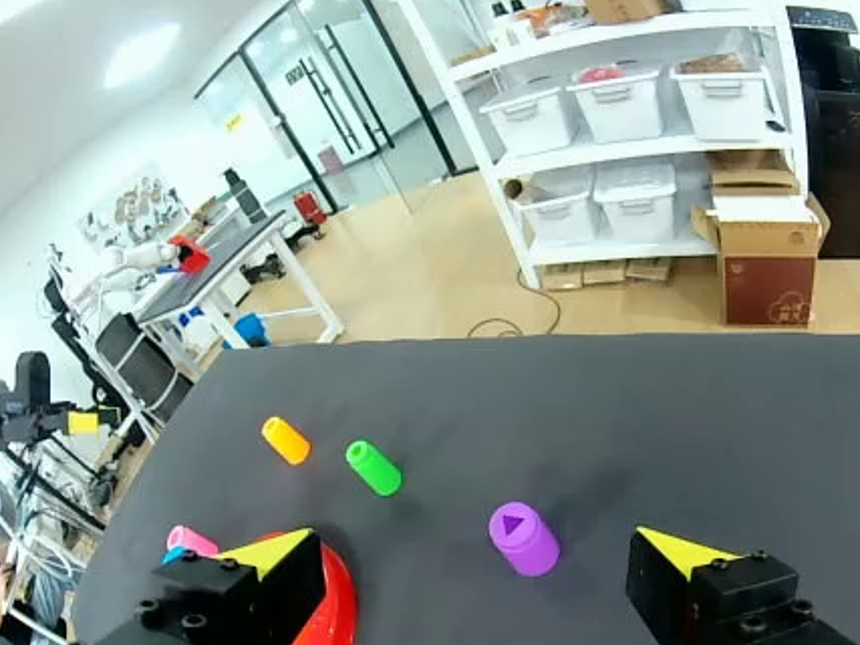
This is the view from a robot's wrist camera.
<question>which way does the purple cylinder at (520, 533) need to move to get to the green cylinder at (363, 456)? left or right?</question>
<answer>Left</answer>
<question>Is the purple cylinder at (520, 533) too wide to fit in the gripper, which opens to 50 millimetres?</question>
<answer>No</answer>
